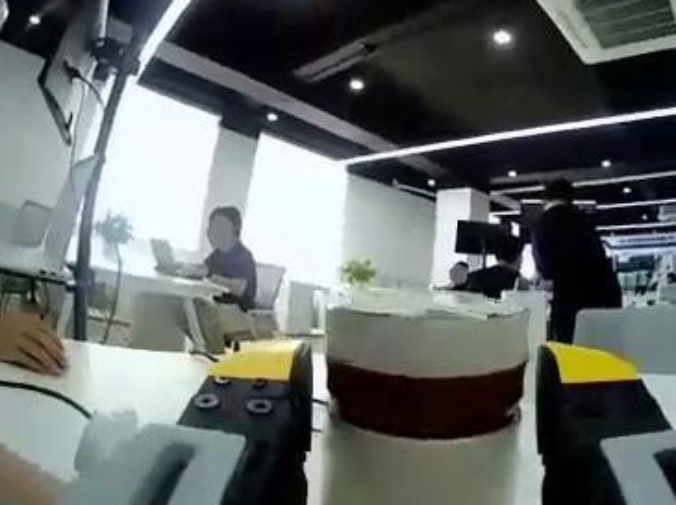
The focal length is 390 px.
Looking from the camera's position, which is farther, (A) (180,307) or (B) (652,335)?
(A) (180,307)

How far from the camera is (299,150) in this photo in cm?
535.8

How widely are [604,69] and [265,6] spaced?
3064 mm

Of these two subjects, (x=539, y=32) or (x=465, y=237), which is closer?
(x=539, y=32)

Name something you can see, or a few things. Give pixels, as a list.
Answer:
- dark brown band [426,400]

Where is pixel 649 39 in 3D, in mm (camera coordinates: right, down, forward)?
(2040, -1350, 1694)

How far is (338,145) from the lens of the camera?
5.519 metres

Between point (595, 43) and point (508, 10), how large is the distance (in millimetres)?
719

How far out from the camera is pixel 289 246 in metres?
5.183

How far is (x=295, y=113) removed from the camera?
456.5 cm

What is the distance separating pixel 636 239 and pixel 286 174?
18.383 ft

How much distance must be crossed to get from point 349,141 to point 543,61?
315.5cm

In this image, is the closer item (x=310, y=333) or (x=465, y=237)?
(x=465, y=237)

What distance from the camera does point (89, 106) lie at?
3.334 meters

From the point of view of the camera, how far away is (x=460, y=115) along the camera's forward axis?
411.6 centimetres

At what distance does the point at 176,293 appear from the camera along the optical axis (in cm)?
206.2

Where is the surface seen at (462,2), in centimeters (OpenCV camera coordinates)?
(85.3, -180.5, 231.5)

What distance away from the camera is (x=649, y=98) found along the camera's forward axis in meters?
2.769
